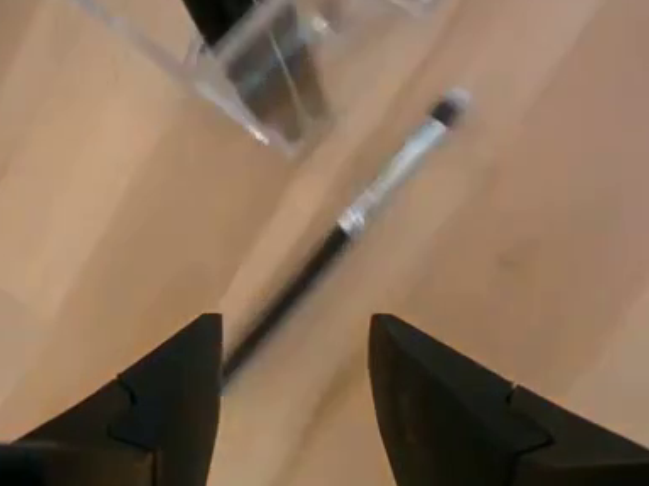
- depth of the silvery ferrule @ (407, 156): 15.4cm
- required lateral move for the silvery ferrule @ (407, 156): right
